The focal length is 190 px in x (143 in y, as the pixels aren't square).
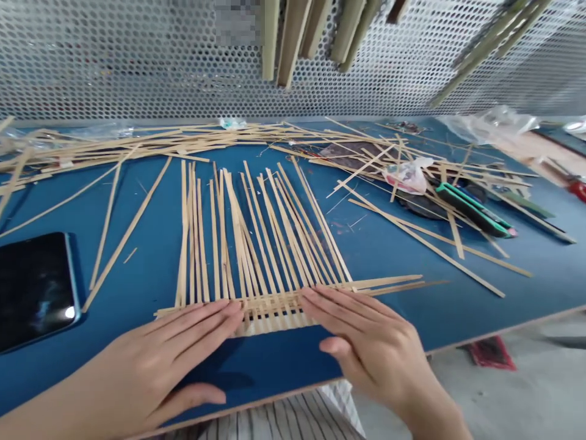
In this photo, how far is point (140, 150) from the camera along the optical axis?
311mm

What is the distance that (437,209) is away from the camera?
14.80 inches

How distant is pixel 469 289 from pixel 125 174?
56.0cm

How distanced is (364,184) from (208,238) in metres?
0.305

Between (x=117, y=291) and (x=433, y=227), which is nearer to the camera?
(x=117, y=291)

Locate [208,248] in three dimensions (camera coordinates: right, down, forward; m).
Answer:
(-0.114, 0.050, 0.242)

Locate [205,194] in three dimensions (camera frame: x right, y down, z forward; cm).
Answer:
(-14.4, -5.5, 29.5)

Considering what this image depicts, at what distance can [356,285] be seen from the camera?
25.5 cm

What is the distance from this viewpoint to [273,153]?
0.389 meters

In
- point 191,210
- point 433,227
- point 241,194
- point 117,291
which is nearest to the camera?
point 117,291

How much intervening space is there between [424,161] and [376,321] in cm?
39.5

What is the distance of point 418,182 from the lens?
1.283ft

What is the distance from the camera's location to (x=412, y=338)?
183 millimetres

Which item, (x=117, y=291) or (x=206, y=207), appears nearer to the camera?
(x=117, y=291)

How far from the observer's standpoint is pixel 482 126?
0.645m

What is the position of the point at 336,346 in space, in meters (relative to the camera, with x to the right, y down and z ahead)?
(0.032, 0.129, 0.154)

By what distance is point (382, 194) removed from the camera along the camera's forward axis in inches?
14.97

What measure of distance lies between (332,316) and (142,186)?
35.5 centimetres

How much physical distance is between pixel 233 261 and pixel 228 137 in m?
0.345

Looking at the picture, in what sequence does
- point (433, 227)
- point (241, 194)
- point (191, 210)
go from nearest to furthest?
point (191, 210), point (241, 194), point (433, 227)

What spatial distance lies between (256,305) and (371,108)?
2.245ft

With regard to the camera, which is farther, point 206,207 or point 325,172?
point 325,172

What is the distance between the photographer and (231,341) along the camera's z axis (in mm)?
191
